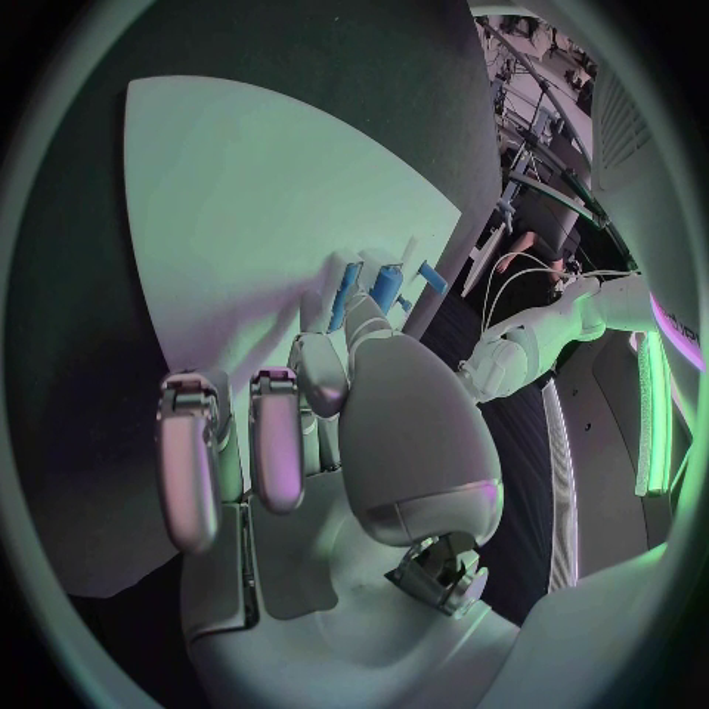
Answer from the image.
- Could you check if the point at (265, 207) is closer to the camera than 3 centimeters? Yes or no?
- No.
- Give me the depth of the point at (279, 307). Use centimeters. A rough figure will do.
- 12 centimeters.
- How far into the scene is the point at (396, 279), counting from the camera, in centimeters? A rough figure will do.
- 16 centimeters.
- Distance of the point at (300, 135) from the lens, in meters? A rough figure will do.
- 0.07 meters.
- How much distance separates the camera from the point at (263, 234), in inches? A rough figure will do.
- 3 inches.
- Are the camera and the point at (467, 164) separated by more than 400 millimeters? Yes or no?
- No.
